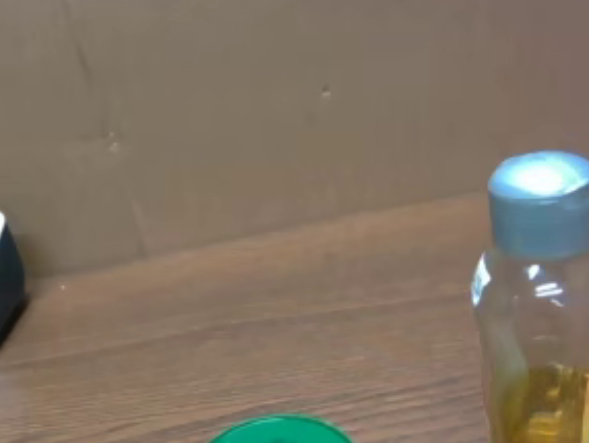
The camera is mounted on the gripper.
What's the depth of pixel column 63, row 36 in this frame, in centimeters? 56 centimeters
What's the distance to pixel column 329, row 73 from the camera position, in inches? 23 inches
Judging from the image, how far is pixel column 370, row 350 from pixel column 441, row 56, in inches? 10 inches
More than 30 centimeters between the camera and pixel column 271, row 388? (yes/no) Yes
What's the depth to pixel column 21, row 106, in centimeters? 58 centimeters
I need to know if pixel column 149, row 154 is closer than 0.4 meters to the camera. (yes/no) No
